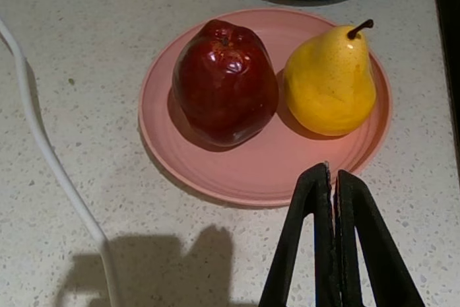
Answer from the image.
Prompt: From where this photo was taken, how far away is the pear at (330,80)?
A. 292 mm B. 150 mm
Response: A

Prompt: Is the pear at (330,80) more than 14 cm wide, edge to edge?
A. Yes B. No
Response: B

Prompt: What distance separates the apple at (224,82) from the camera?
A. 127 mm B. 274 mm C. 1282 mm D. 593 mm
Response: B

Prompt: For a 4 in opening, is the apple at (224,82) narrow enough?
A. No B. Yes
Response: B

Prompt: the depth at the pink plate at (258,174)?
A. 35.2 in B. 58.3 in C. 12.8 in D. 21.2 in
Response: C

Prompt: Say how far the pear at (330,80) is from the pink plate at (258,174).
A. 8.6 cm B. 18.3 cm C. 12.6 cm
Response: A

